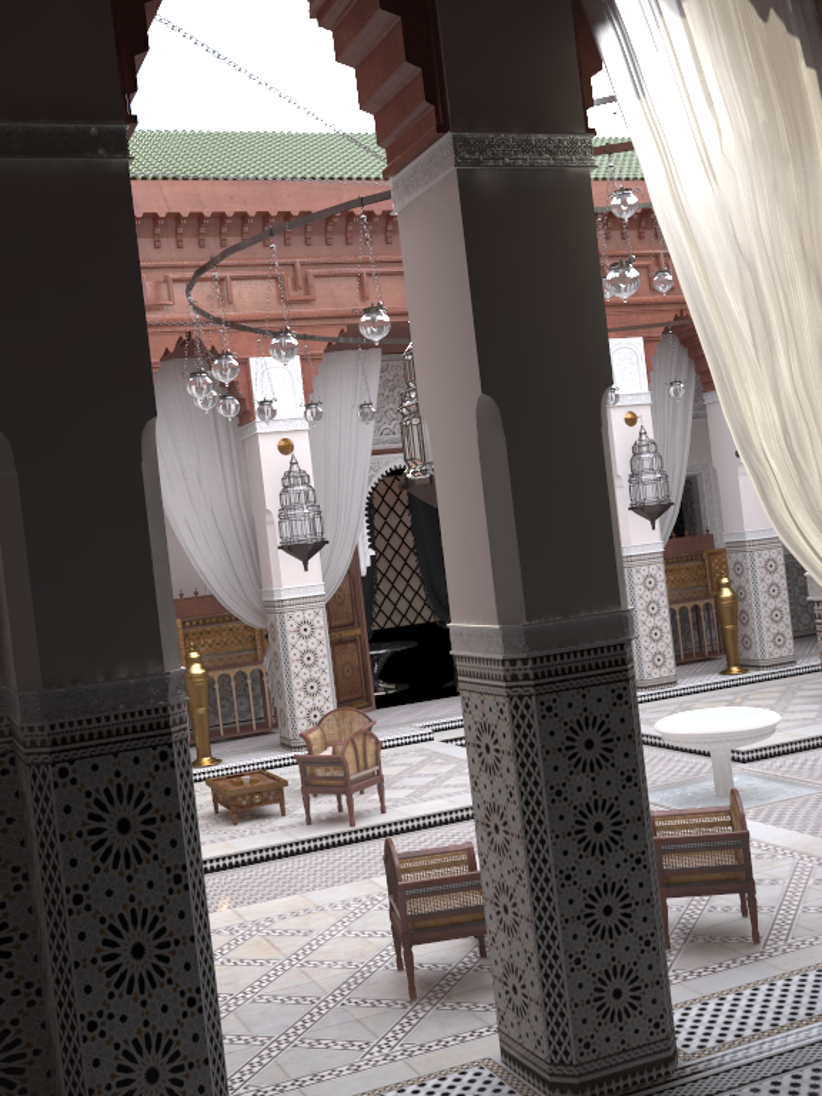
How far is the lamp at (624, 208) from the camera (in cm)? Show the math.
Edge pixels: (613, 153), (615, 298)
True size ≈ 33.5 cm
Size in the image = √((615 − 613)² + (298 − 153)²) = 145 px
Focal length ≈ 1270 px
Distance from the camera = focal length × true size / size in the image = 1270 × 33.5 / 145 = 293.4 cm
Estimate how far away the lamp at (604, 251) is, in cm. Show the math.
Edge pixels: (600, 212), (606, 300)
True size ≈ 35.2 cm
Size in the image = √((606 − 600)² + (300 − 212)²) = 88 px
Distance from the camera = focal length × true size / size in the image = 1270 × 35.2 / 88 = 508.0 cm
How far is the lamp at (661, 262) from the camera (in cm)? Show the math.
Edge pixels: (659, 221), (659, 293)
True size ≈ 28.6 cm
Size in the image = 293 − 221 = 72 px
Distance from the camera = focal length × true size / size in the image = 1270 × 28.6 / 72 = 504.5 cm
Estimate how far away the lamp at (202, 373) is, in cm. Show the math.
Edge pixels: (192, 318), (219, 400)
True size ≈ 28.4 cm
Size in the image = √((219 − 192)² + (400 − 318)²) = 86 px
Distance from the camera = focal length × true size / size in the image = 1270 × 28.4 / 86 = 419.4 cm
